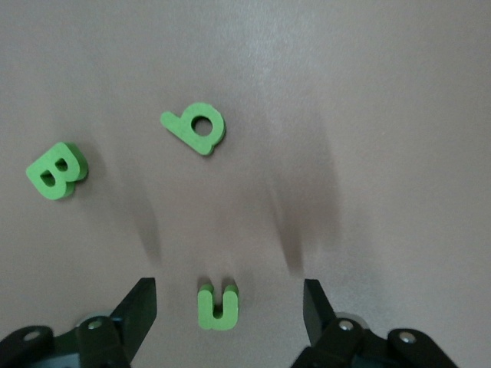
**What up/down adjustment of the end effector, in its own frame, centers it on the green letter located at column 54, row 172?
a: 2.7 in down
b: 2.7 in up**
b

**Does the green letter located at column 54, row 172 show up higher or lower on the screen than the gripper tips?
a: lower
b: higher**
b

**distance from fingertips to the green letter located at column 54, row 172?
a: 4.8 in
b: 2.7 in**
a

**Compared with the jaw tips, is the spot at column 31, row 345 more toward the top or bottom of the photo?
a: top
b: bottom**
b

